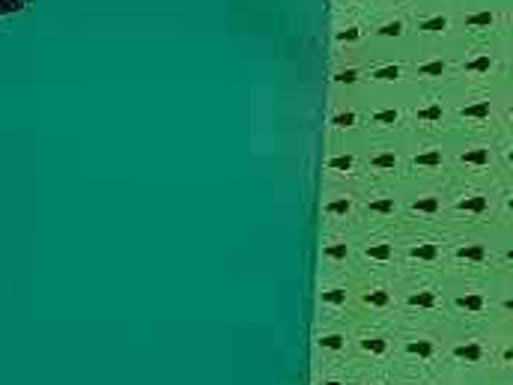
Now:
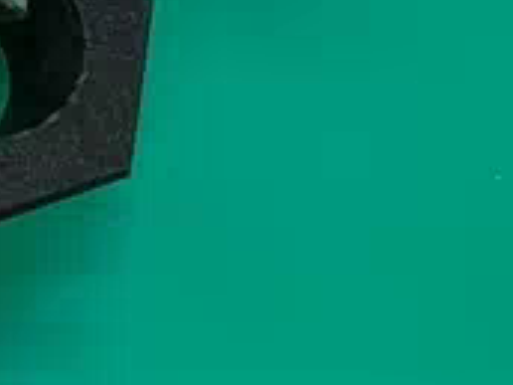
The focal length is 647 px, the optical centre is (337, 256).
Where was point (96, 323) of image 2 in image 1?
out of view
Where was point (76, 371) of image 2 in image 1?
out of view
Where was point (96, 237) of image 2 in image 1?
out of view
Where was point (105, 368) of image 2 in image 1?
out of view
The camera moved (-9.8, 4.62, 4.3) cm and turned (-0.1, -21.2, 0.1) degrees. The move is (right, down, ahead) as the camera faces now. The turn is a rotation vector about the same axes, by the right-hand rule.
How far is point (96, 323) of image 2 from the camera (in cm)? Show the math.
Same point in image 1: out of view, so can't triangulate
Estimated depth ≈ 33.7 cm
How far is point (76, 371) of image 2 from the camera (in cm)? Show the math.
Same point in image 1: out of view, so can't triangulate
Estimated depth ≈ 33.2 cm
